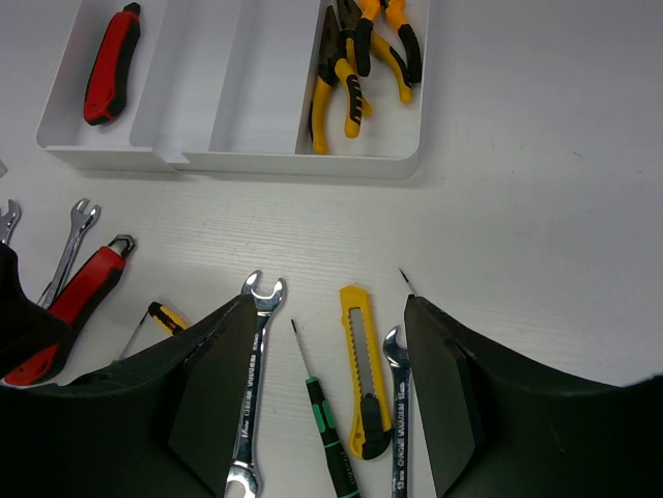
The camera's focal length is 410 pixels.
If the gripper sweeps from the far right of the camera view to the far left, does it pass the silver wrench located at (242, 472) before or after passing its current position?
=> after
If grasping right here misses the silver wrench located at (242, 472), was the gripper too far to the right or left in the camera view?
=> right
